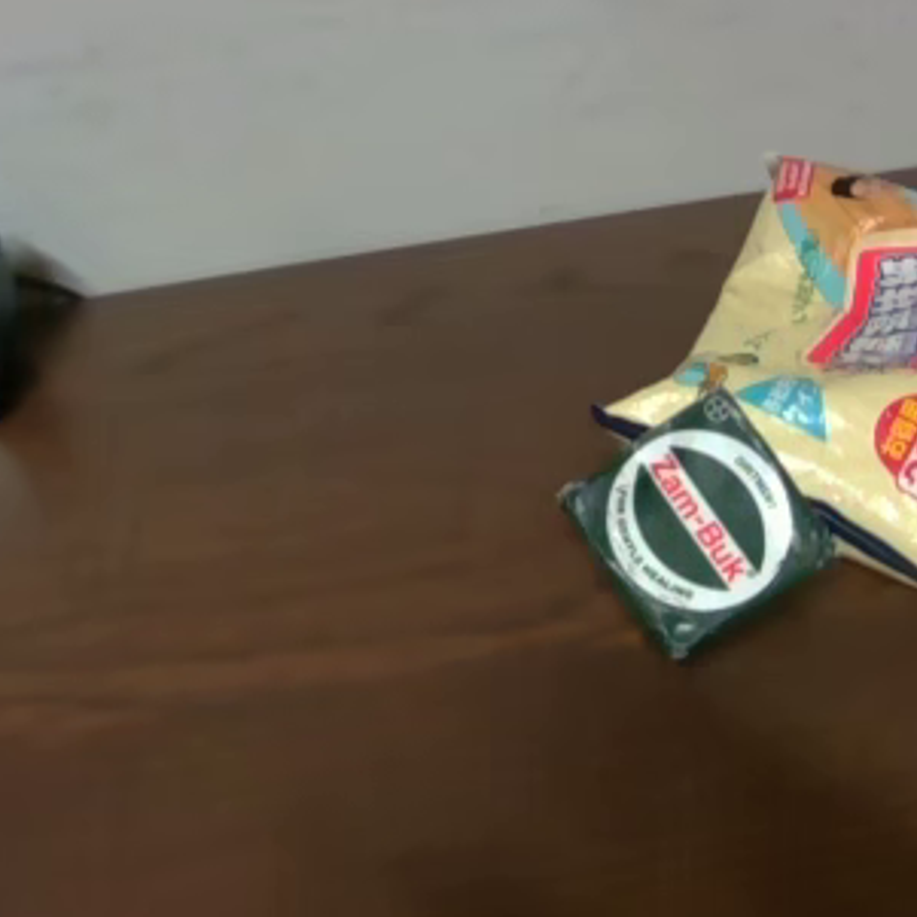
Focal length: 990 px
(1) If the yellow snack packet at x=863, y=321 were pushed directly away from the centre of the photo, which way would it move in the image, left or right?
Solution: right
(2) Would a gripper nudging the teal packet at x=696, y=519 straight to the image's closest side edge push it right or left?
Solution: right
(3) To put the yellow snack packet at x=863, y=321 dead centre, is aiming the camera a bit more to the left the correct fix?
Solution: no
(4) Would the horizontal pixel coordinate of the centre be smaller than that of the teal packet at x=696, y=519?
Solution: yes
